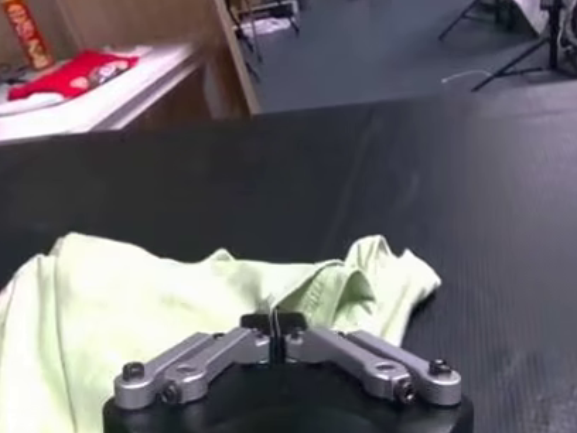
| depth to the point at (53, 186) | 0.545 m. |
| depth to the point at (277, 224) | 0.368 m. |
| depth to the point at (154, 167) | 0.513 m. |
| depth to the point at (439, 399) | 0.149 m. |
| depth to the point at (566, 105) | 0.404 m. |
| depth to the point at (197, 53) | 1.080 m. |
